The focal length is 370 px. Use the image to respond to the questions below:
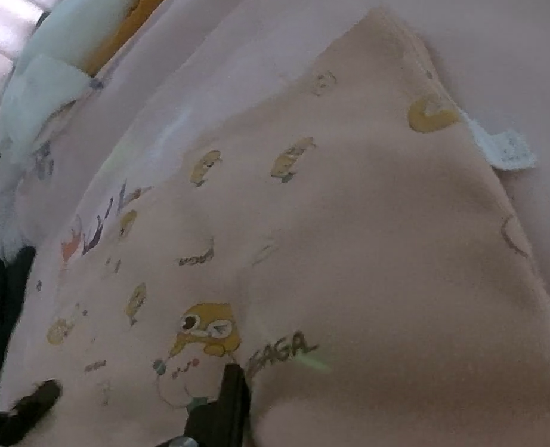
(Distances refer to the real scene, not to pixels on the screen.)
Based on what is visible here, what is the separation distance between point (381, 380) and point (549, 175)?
104mm

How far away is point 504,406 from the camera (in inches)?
2.44

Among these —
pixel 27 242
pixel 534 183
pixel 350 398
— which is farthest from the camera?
pixel 27 242

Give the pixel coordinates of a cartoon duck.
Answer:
(204, 324)

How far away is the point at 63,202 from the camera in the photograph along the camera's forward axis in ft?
1.941

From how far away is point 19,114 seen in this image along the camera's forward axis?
0.569 m

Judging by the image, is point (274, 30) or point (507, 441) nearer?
point (507, 441)

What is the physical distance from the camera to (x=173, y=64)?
442 mm

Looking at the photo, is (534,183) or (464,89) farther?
(464,89)

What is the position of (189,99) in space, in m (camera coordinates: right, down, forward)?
(-0.085, -0.130, 0.358)

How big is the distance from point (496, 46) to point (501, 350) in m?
0.166

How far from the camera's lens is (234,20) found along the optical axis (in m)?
0.371

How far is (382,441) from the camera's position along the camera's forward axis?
73mm

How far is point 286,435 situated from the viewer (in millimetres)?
87

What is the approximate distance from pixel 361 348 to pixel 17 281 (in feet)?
2.433

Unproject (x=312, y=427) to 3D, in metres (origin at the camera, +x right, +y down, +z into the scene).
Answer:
(0.010, 0.053, 0.085)

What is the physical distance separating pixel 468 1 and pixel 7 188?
1056mm

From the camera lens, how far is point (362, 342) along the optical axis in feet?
0.291
